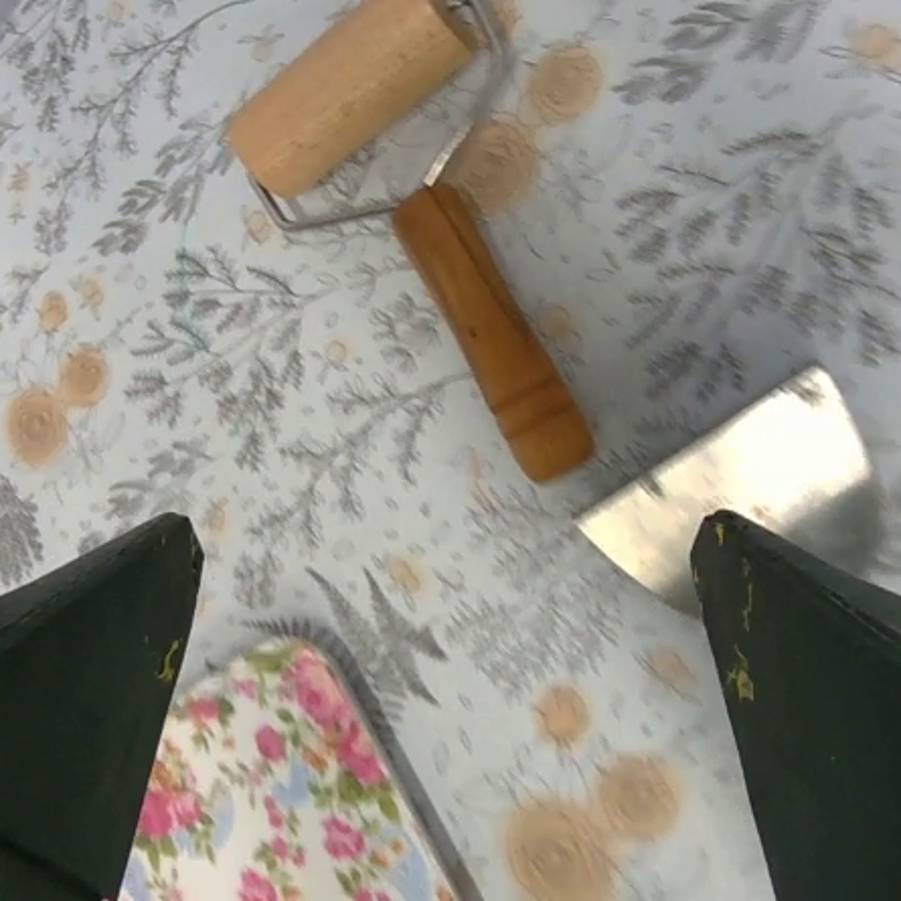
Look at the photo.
Q1. To move the metal scraper closer to the middle of the picture, which way would it have to go, right or left?
A1. Left

Q2. Putting the metal scraper into the spot the brown wooden handle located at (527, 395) currently occupies means moving it which way in the image, left or right?
A2. Left

Q3. If the brown wooden handle and the wooden roller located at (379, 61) traded places, would the wooden roller then be on the right or left of the brown wooden handle in the photo?
A3. Right

